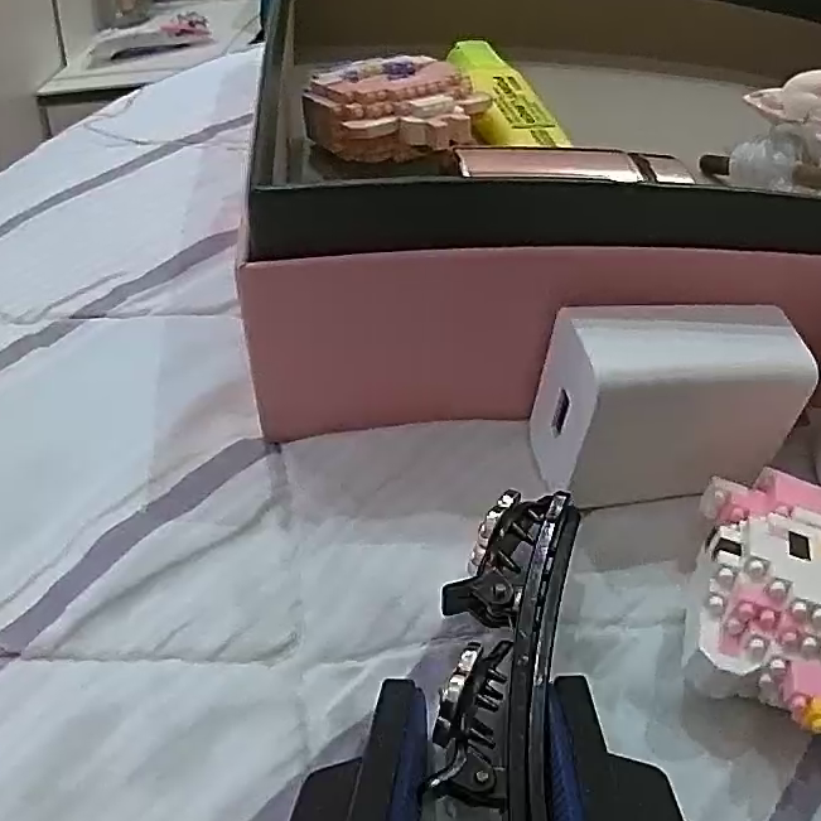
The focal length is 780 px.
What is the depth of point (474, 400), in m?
0.160
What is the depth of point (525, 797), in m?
0.102
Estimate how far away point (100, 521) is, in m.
0.139
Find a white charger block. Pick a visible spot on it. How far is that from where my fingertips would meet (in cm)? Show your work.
Where the fingertips would meet: pixel (473, 706), depth ≈ 13.1 cm
White charger block: pixel (657, 399), depth ≈ 13.7 cm
Ahead = object depth - fingertip depth = 13.7 - 13.1 = 0.6 cm
Right of the fingertips ≈ 3.3 cm
Down from the fingertips ≈ -5.4 cm
Total distance = √(ahead² + right² + down²) = √(0.6² + 3.3² + (-5.4)²) = 6.4 cm
